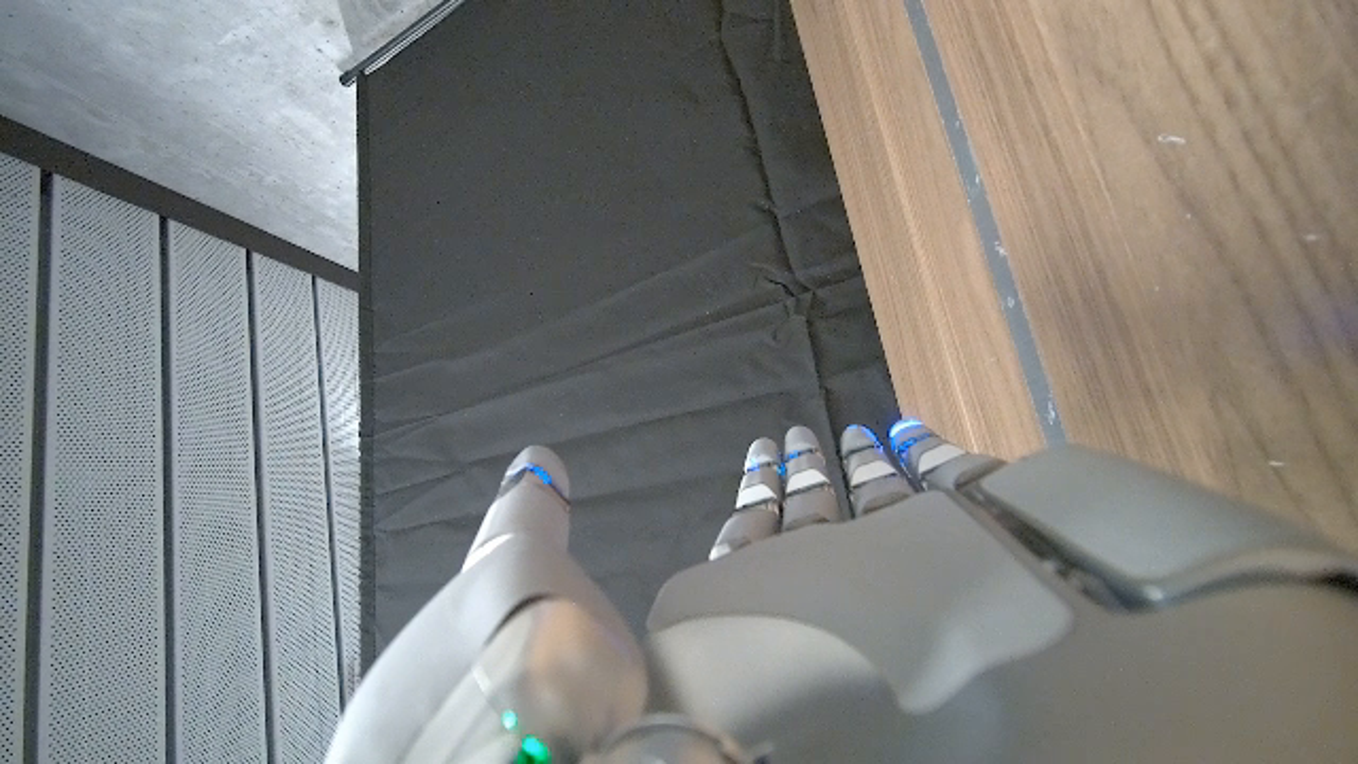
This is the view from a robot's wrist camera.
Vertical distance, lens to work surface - 0.11 m
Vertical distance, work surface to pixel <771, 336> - 0.10 m
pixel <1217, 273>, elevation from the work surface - 0.00 m
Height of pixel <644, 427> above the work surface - 0.30 m
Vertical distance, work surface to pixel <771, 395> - 0.12 m
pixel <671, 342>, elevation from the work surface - 0.24 m
